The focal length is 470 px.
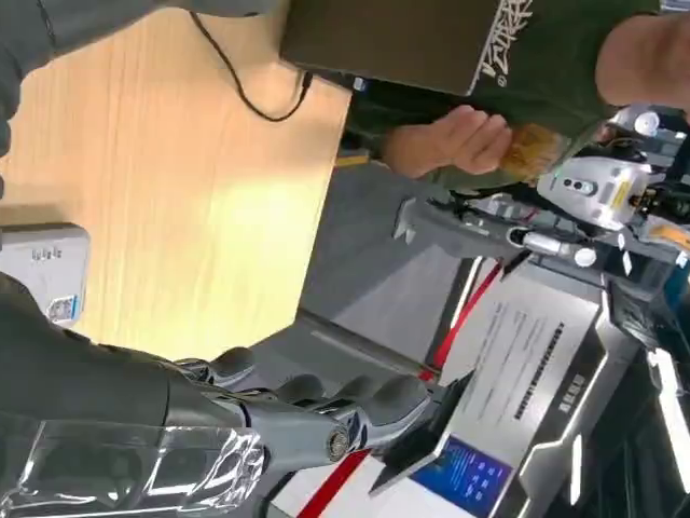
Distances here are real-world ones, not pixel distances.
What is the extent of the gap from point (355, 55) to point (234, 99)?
0.14 m

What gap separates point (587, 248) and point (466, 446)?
6.78m

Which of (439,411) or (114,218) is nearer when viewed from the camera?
(114,218)

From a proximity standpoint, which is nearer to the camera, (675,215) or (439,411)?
(439,411)

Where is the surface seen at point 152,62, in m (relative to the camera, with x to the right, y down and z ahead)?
(-0.162, -0.166, 0.383)

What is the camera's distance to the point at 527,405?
7.54m

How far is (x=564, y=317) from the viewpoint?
7044mm

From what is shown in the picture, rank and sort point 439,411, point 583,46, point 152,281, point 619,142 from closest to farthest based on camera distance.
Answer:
point 152,281 < point 583,46 < point 439,411 < point 619,142

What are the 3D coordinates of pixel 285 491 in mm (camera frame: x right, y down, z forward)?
(-447, 1726, 3412)

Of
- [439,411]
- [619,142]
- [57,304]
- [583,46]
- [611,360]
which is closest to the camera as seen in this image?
[57,304]

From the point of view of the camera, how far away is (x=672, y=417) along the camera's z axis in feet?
12.98

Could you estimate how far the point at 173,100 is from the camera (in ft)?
1.36

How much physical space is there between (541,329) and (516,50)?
23.412 feet

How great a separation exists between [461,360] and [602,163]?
247.79 inches

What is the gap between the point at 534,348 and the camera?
23.992 feet

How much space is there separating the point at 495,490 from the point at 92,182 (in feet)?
28.70

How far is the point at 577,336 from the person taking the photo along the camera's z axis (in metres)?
7.02

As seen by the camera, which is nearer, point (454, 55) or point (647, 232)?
point (454, 55)

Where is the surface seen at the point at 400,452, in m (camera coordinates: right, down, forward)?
(0.169, 0.598, 1.446)

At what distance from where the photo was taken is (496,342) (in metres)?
7.53

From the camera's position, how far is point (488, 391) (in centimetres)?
774.3

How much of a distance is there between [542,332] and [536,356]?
402mm

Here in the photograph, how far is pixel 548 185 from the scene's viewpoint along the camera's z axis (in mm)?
2059
